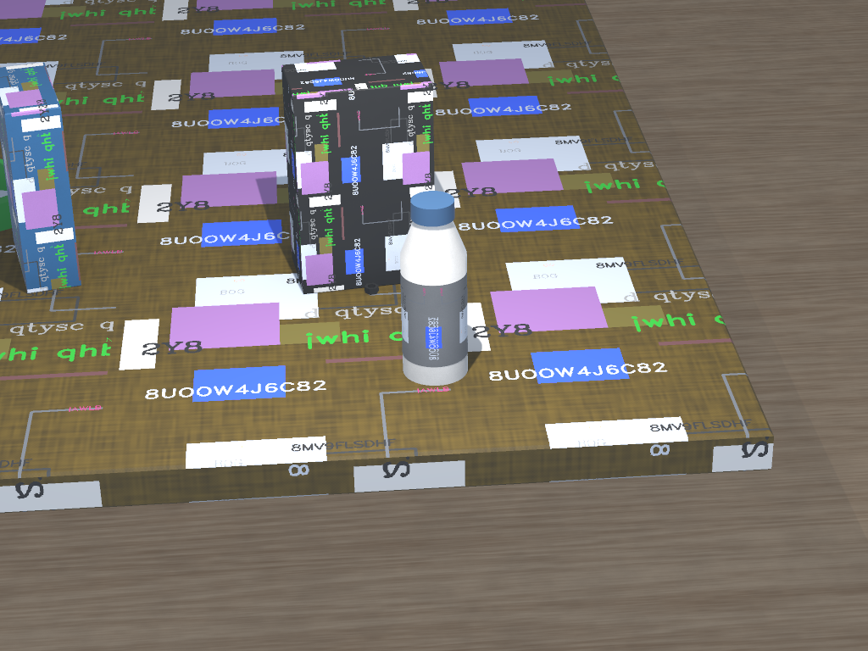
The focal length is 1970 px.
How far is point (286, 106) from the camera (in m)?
1.479
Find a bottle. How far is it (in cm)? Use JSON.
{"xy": [434, 293], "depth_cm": 134.7}
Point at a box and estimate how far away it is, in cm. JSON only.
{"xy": [355, 165], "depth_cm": 146.2}
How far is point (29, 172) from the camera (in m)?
1.467
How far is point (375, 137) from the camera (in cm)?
145.5
